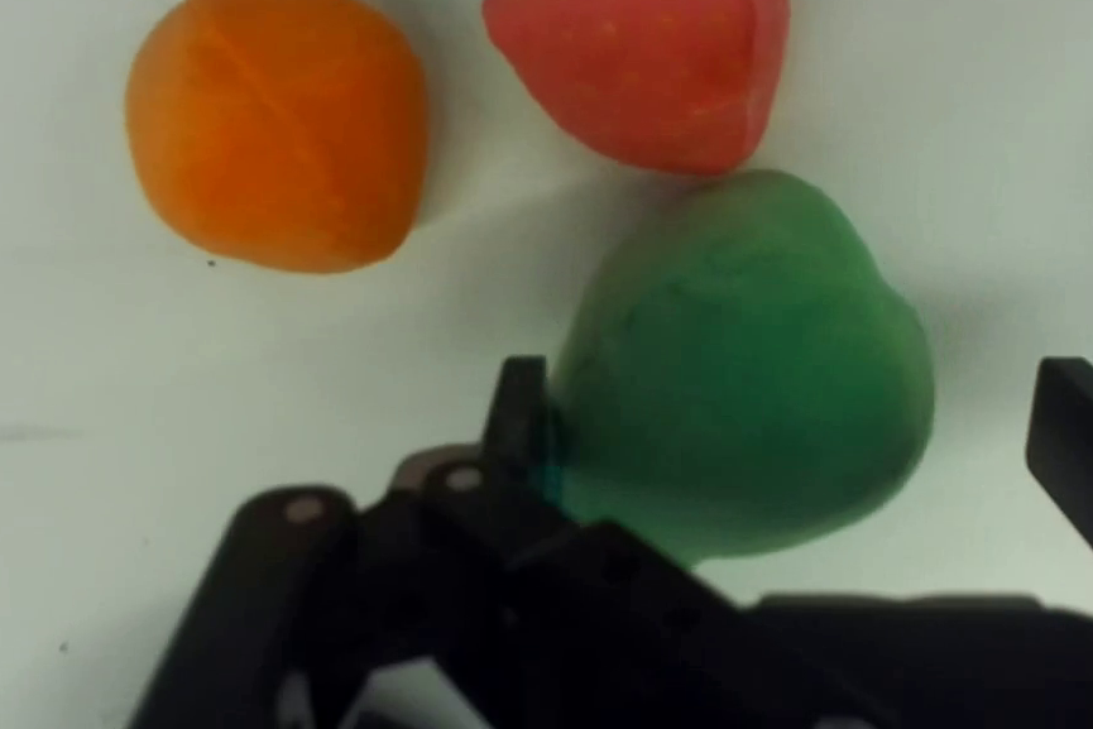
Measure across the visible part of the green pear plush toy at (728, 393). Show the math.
Real size ≈ 5.8 cm
Endpoints: (620, 245), (828, 530)
Apparent size = √((828 − 620)² + (530 − 245)²) = 353 px
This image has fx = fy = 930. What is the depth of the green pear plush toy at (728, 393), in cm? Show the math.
Distance from the camera = focal length × real size ÷ apparent size = 930 × 5.8 ÷ 353 = 15.3 cm
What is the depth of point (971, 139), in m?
0.186
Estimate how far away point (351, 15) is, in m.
0.171
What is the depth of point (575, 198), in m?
0.196
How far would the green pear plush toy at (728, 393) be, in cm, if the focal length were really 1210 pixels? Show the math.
Distance from the camera = focal length × real size ÷ apparent size = 1210 × 5.8 ÷ 353 = 19.9 cm
